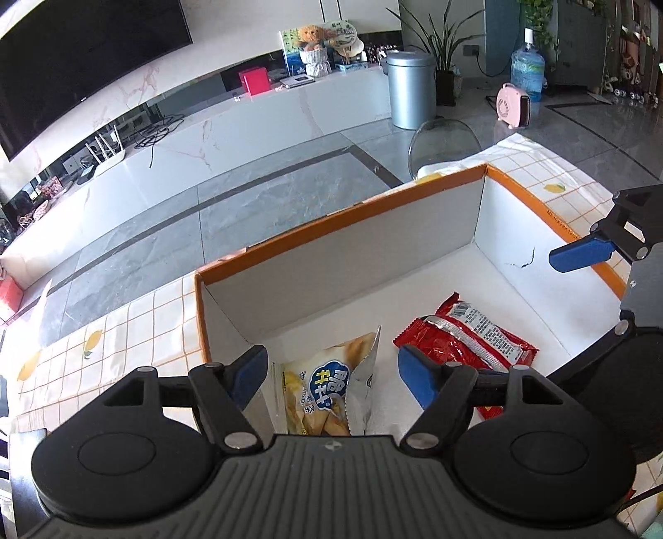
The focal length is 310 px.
### Say the depth of the spot at 226,236.
110 centimetres

### metal bin visible? (Y/N)
Y

### What's the distance from my viewpoint to the spot at 269,219?
112 centimetres

### the depth at the red foil packet at pixel 468,336?
25 centimetres

### For my depth test, please say which of the spot at 483,322 and the lemon-print checked tablecloth at pixel 124,332 is the farther object.
The lemon-print checked tablecloth at pixel 124,332

